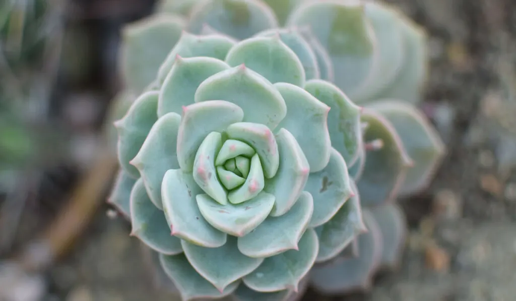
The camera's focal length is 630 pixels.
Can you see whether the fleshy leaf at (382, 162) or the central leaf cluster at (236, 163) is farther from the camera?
the fleshy leaf
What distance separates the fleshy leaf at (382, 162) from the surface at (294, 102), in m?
approx. 0.063 meters
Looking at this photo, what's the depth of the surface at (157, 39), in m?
approx. 0.277 meters
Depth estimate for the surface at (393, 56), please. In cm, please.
approx. 28.3 centimeters
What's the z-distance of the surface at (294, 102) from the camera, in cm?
approx. 21.9 centimeters
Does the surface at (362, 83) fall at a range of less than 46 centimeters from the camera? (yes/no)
yes
